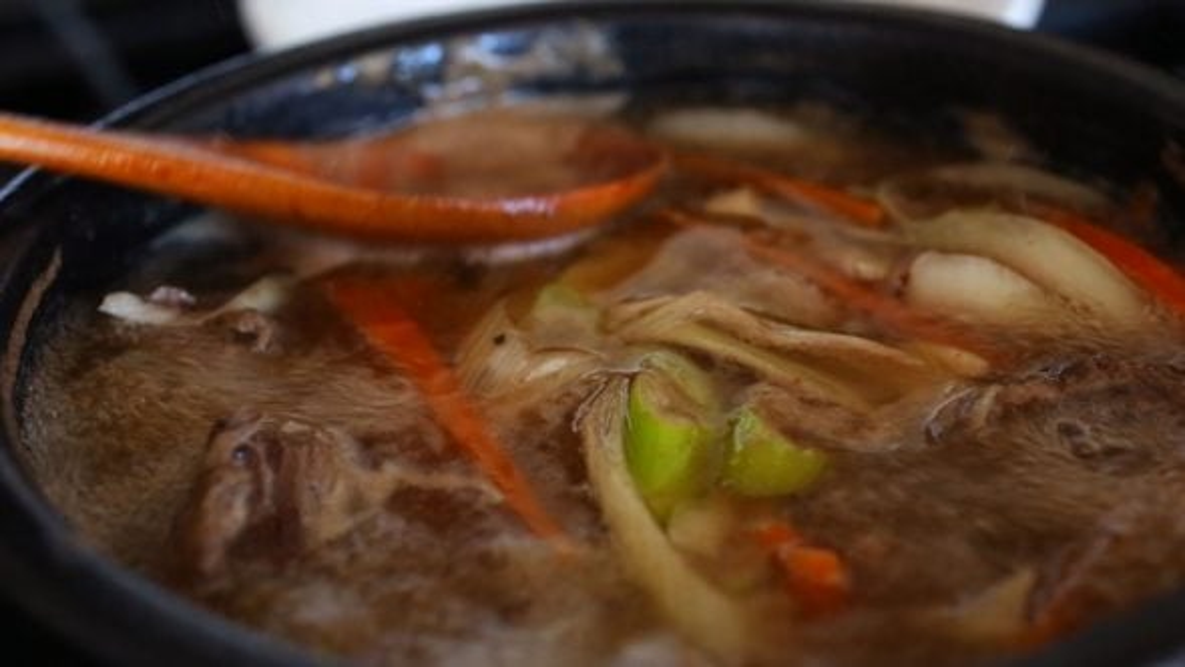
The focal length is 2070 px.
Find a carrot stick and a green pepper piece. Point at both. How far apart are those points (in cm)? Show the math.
Carrot stick: at (440, 394), depth ≈ 35.3 cm
Green pepper piece: at (669, 430), depth ≈ 32.5 cm
Difference in the image plane ≈ 3.8 cm
Depth difference = 35.3 - 32.5 = 2.8 cm
Straight-line distance = √(difference in the image plane² + depth difference²) = √(3.8² + 2.8²) = 4.7 cm
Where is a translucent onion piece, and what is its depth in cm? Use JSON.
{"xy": [774, 348], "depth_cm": 35.6}
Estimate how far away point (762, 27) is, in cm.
43.8
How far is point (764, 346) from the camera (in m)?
0.36
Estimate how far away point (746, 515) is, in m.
0.32
